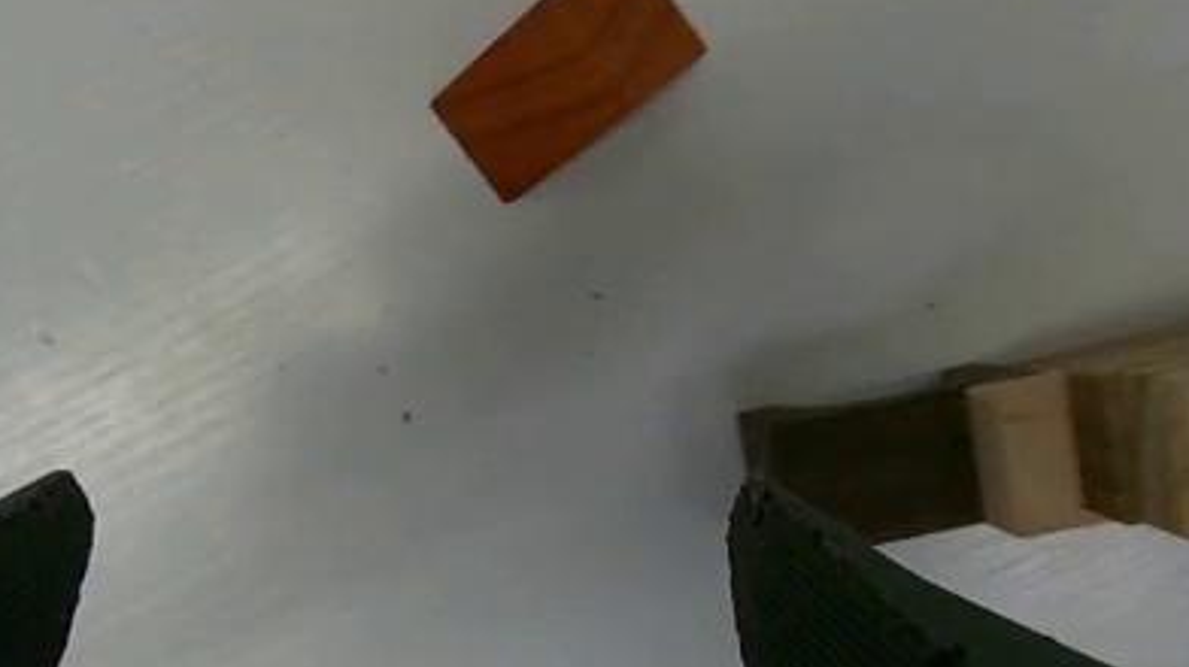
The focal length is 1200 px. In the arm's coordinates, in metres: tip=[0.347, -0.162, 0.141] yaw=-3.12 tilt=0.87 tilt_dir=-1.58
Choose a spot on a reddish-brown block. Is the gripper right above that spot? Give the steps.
Reddish-brown block: at (602, 40)
Spot straight below the gripper: (403, 427)
Gap right in the image ≈ 0.041 m
Gap up in the image ≈ 0.083 m
Image right, in the arm's axes = (cos(yaw), sin(yaw)) = (cos(-3.12), sin(-3.12)) = (-1.000, -0.022)
Image up, in the arm's axes = (-sin(yaw), cos(yaw)) = (0.022, -1.000)
Move = gap right × image right + gap up × image up = 0.041 × (-1.000, -0.022) + 0.083 × (0.022, -1.000) = (-0.039, -0.084) m
Target = tip + move = (0.347, -0.162) + (-0.039, -0.084) = (0.308, -0.246) m
Distance to move = √((-0.039)² + (-0.084)²) = 0.093 m
Lined up (within 0.02 m)? 0.093 ≥ 0.02, so no
